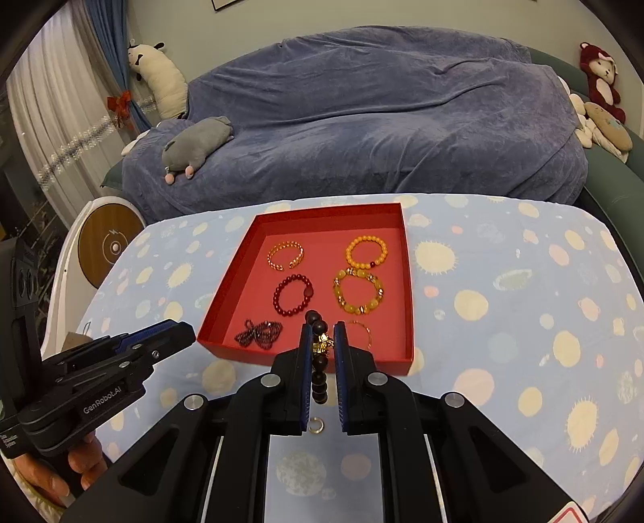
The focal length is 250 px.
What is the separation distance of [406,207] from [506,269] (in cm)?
20.4

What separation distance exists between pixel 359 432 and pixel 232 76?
1653 mm

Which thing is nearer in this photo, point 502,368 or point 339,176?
point 502,368

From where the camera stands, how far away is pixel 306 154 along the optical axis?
0.833m

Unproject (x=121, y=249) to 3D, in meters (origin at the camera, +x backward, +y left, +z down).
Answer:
(-0.945, 1.010, -0.108)

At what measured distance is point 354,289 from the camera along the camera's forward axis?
0.327 metres

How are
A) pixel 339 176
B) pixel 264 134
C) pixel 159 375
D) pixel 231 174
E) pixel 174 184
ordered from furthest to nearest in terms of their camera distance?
pixel 264 134 > pixel 174 184 > pixel 231 174 > pixel 339 176 > pixel 159 375

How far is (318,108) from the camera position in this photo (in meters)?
1.027

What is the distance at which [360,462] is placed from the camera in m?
0.187

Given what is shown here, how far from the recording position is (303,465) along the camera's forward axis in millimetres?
193

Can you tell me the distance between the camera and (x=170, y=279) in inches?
16.94

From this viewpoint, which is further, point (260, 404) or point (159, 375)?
point (159, 375)

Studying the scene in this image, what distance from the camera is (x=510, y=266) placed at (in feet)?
0.949

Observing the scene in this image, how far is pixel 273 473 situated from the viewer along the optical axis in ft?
0.625

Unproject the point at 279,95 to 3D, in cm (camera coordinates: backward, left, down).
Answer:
(-104.1, 22.6, -89.9)

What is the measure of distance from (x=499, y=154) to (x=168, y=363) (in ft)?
3.540

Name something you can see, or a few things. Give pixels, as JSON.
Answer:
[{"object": "dark beaded bracelet", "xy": [318, 362]}]

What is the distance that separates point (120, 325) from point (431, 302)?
0.561 meters
